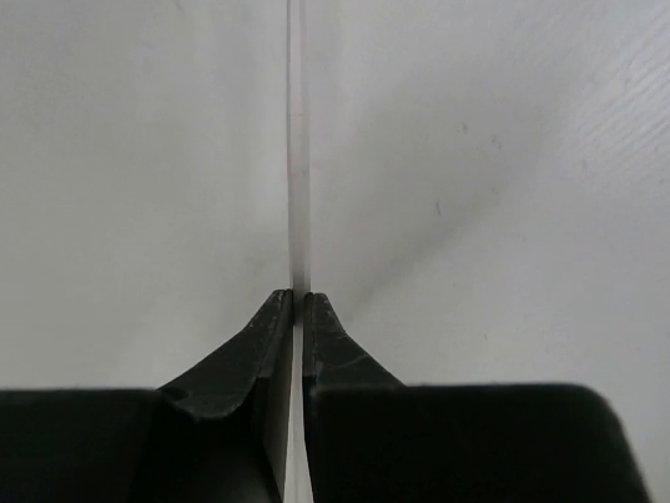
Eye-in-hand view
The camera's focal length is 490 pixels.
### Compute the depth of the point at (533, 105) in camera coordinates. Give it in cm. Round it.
~16 cm

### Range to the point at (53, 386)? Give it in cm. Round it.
~25 cm

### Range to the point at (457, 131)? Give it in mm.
~166 mm

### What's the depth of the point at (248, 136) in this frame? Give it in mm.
~178 mm

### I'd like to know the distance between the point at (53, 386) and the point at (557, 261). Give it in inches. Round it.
~10 in

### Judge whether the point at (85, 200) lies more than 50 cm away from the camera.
No

